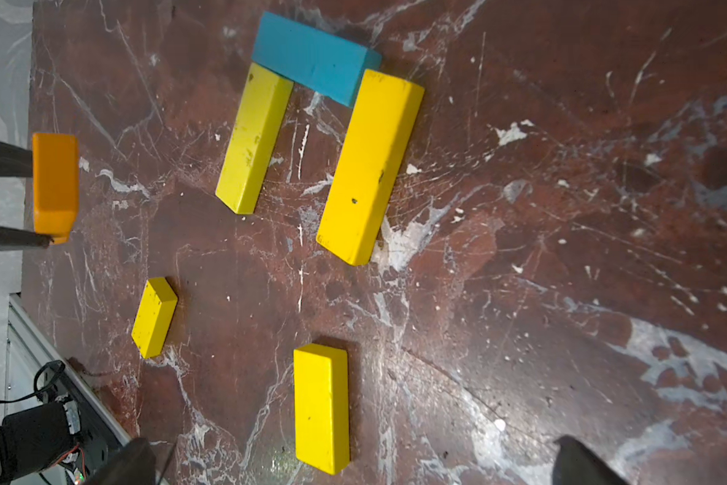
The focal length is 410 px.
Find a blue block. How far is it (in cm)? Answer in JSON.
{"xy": [309, 56], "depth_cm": 23.6}
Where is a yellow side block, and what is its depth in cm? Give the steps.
Pixel: (386, 100)
Endpoints: (339, 160), (395, 177)
Span in the image = sqrt((395 - 339)^2 + (177 - 160)^2) = 59 px
True span ≈ 3.2 cm
Depth = focal length * true span / span in the image = 410 * 3.2 / 59 = 22.2 cm
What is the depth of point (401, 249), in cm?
21.7
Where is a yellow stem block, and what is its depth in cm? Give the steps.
Pixel: (321, 363)
Endpoints: (295, 409), (348, 408)
Span in the image = sqrt((348 - 295)^2 + (409 - 408)^2) = 53 px
True span ≈ 3.2 cm
Depth = focal length * true span / span in the image = 410 * 3.2 / 53 = 24.8 cm
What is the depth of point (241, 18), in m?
0.296
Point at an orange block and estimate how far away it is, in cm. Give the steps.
Pixel: (55, 148)
Endpoints: (55, 134), (55, 243)
Span in the image = 243 - 134 = 109 px
True span ≈ 4.0 cm
Depth = focal length * true span / span in the image = 410 * 4.0 / 109 = 15.0 cm
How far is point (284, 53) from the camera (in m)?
0.248
